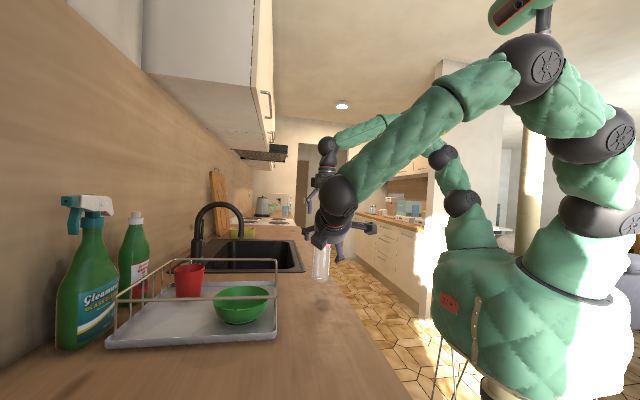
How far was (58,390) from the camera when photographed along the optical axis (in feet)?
1.06

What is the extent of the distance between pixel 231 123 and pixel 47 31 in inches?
29.85

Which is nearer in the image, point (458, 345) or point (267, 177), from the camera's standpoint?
point (458, 345)

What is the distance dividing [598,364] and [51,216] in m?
1.14

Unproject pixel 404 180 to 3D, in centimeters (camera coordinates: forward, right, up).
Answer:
(376.7, 138.0, 31.8)

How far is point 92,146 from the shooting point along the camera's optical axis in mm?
501

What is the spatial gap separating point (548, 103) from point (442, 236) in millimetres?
2019

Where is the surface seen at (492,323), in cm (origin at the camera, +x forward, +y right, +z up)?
(55.2, 41.3, -29.6)

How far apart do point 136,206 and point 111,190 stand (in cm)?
11.5

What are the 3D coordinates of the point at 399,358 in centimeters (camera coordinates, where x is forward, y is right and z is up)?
(172.9, 59.6, -118.8)

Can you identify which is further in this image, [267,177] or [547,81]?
[267,177]

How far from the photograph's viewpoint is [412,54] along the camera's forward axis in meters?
2.08

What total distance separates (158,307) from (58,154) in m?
0.38

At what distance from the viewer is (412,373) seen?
5.207 ft

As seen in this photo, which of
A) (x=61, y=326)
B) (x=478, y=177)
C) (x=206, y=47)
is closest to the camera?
(x=61, y=326)

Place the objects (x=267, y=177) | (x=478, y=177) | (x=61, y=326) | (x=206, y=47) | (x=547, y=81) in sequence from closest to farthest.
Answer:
(x=547, y=81) < (x=61, y=326) < (x=206, y=47) < (x=478, y=177) < (x=267, y=177)

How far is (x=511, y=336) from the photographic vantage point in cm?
51.5

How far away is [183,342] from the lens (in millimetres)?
426

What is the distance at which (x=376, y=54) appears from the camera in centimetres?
211.1

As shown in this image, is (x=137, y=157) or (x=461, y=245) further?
(x=461, y=245)

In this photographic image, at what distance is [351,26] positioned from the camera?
5.840 ft

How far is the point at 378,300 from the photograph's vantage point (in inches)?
105.64

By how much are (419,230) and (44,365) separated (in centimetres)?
243.8
